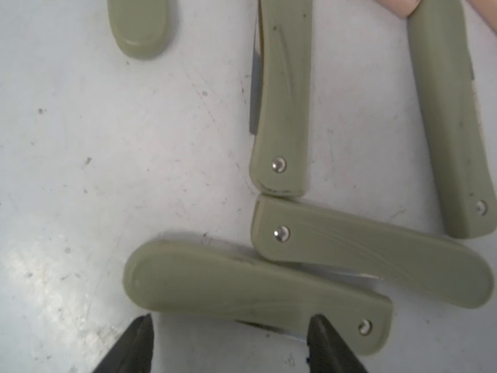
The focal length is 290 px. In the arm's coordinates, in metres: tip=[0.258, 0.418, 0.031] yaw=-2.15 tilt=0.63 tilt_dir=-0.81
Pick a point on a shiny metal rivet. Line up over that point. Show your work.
Shiny metal rivet: pixel (281, 233)
Where the gripper would land: (229, 324)
Gap right in the image ≈ 0.018 m
Gap up in the image ≈ 0.029 m
Image right, in the arm's axes = (cos(yaw), sin(yaw)) = (cos(-2.15), sin(-2.15)) = (-0.547, -0.837)
Image up, in the arm's axes = (-sin(yaw), cos(yaw)) = (0.837, -0.547)
Move = gap right × image right + gap up × image up = 0.018 × (-0.547, -0.837) + 0.029 × (0.837, -0.547) = (0.014, -0.031) m
New position = tip + move = (0.258, 0.418) + (0.014, -0.031) = (0.272, 0.387) m
Distance to move = √(0.014² + (-0.031)²) = 0.034 m
Already lined up (within 0.02 m)? 0.034 ≥ 0.02, so no
